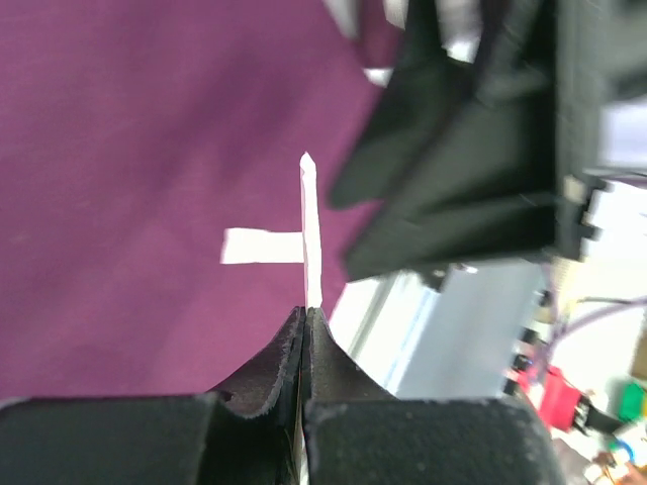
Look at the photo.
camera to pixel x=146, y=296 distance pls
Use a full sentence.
From the viewpoint of this photo, pixel x=146, y=296 is 0.216 metres away.
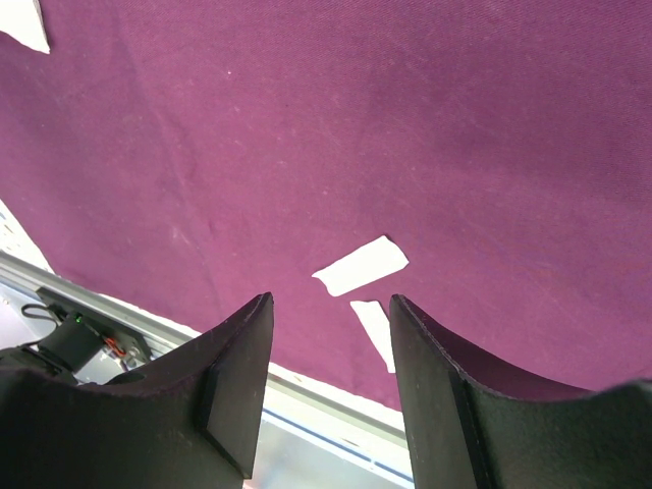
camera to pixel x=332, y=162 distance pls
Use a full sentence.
From the viewpoint of this photo, pixel x=332, y=162 is 0.209 metres away.
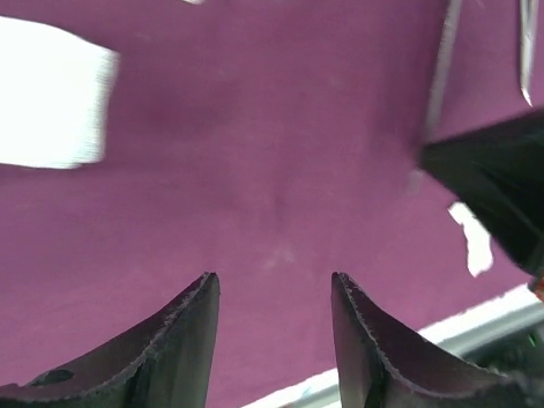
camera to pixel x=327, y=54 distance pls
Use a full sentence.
From the viewpoint of this photo, pixel x=327, y=54 is 0.184 metres away.
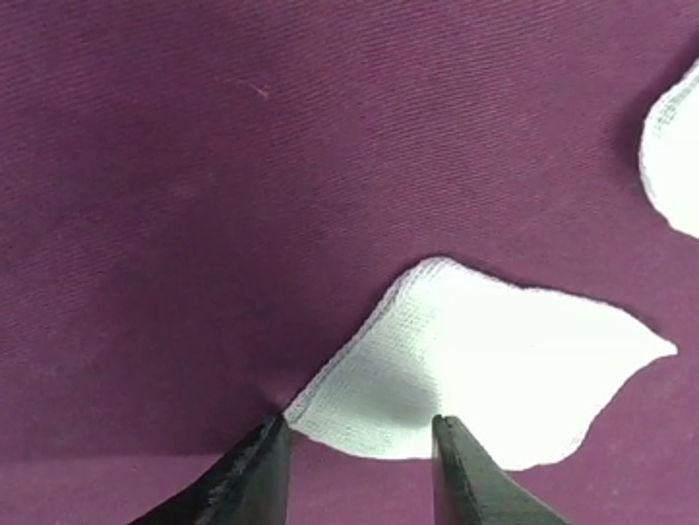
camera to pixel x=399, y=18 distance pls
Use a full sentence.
From the viewpoint of this photo, pixel x=399, y=18 is 0.101 metres away.
